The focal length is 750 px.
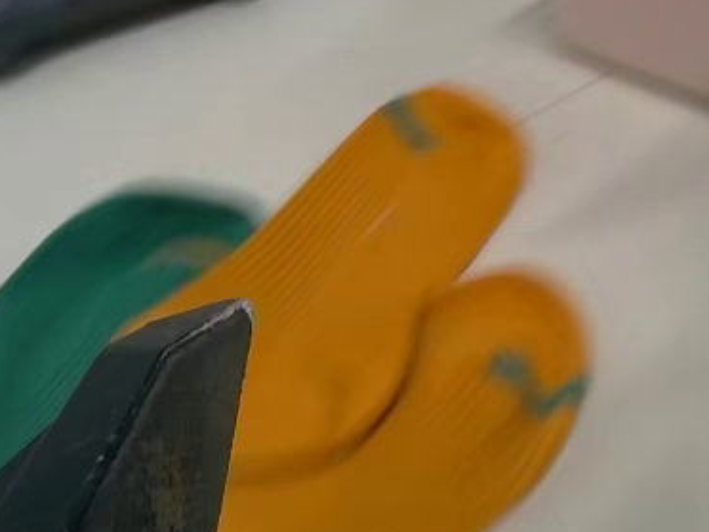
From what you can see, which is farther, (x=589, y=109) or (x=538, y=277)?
(x=589, y=109)

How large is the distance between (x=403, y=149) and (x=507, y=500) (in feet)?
0.57

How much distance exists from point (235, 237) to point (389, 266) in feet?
0.20

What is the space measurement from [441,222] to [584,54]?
0.18 metres

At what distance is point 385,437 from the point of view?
0.21 m

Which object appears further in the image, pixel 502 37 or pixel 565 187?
pixel 502 37

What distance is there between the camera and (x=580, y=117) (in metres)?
0.35

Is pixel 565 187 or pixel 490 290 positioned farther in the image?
pixel 565 187

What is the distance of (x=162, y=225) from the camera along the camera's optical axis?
283mm

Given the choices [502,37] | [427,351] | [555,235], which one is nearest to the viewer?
[427,351]

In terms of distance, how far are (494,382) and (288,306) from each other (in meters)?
0.07

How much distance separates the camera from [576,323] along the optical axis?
9.45 inches

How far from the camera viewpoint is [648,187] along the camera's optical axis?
0.30 metres

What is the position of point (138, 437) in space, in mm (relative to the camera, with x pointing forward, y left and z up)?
(68, 18, -15)

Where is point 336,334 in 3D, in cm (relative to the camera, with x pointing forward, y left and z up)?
(24.1, 0.5, -2.1)

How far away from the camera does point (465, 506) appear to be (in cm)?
19.2

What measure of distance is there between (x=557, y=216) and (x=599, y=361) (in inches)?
3.14

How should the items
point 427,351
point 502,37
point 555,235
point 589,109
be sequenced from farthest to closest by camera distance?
point 502,37 → point 589,109 → point 555,235 → point 427,351

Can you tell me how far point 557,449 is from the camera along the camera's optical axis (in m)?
0.20

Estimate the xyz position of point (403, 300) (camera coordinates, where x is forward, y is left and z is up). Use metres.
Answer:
(0.254, -0.017, -0.011)

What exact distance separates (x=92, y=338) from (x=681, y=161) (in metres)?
0.24

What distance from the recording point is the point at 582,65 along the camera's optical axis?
15.38 inches

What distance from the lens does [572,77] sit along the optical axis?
1.255ft
